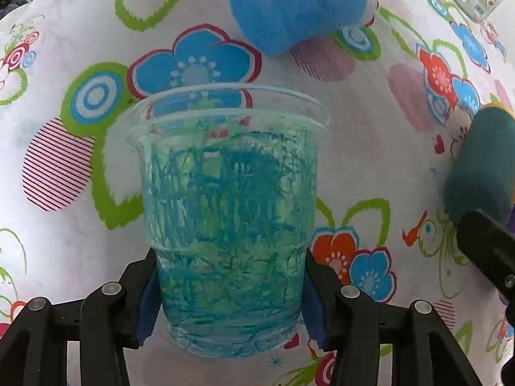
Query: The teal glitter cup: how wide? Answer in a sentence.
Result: The true width of the teal glitter cup is 2.2 inches.
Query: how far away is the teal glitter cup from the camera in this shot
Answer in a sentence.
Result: The distance between the camera and the teal glitter cup comes out to 2.9 inches.
